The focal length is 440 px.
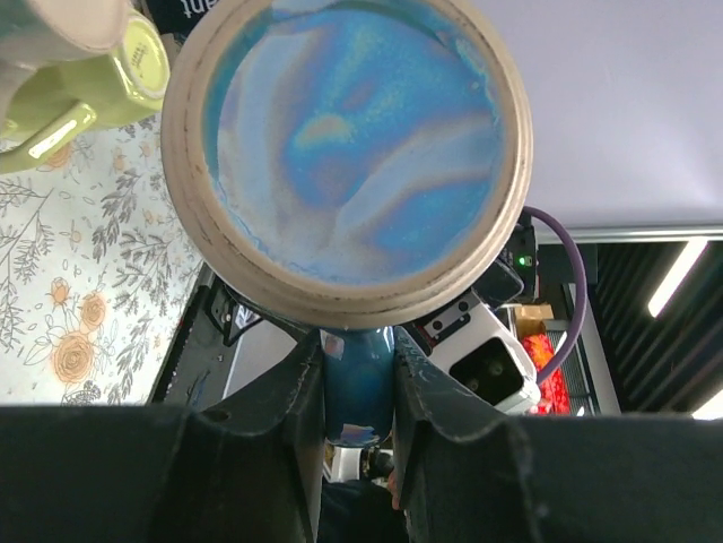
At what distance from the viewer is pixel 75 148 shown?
0.356 m

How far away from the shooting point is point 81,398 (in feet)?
1.177

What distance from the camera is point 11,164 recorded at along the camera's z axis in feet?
0.831

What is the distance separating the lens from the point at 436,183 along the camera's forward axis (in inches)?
3.57

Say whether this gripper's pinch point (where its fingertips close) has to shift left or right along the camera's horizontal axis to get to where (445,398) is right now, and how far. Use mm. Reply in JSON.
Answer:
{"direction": "right", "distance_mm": 17}

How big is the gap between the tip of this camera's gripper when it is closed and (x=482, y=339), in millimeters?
139

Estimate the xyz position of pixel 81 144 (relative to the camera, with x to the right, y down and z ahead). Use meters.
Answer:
(-0.235, -0.110, 0.364)

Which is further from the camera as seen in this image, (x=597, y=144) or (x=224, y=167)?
(x=597, y=144)

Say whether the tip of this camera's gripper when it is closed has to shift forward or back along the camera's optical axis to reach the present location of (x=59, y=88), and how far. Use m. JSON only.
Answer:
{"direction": "forward", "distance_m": 0.102}

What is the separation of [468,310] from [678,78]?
691 millimetres

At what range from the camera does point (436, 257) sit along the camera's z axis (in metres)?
0.090

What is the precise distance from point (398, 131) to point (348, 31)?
23mm

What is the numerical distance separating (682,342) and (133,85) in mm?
3459

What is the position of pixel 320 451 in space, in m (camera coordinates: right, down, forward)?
(-0.010, 0.041, 0.101)

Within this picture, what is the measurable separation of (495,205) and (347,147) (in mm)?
33

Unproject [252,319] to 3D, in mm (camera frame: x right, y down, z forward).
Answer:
(-175, 69, 697)

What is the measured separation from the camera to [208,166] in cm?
9.0

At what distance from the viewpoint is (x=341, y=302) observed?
0.088m

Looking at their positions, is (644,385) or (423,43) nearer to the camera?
(423,43)

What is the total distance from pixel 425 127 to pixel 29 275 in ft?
1.109

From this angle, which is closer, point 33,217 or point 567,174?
point 33,217

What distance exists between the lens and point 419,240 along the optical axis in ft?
0.297

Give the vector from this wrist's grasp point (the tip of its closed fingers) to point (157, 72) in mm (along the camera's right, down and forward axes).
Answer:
(-133, -152, 137)

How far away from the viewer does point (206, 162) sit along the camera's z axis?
90 mm

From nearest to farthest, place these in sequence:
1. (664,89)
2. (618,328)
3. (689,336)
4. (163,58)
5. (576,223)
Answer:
(163,58), (664,89), (576,223), (689,336), (618,328)

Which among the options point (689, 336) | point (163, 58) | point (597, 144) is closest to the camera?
point (163, 58)
